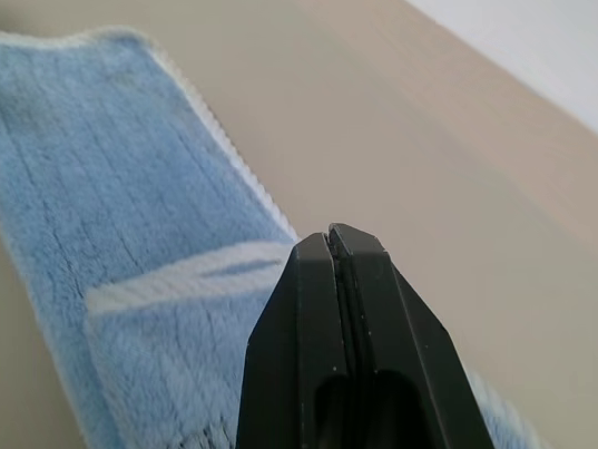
Depth-wise, which is further back, point 352,320 or point 23,87?
1) point 23,87
2) point 352,320
1
Using depth, how far is point 177,254 from point 43,47?
1) 0.158 meters
2) 0.074 meters
1
Determine the additional camera distance of point 48,86 over point 354,334.
1) 0.325 meters
2) 0.154 meters
2
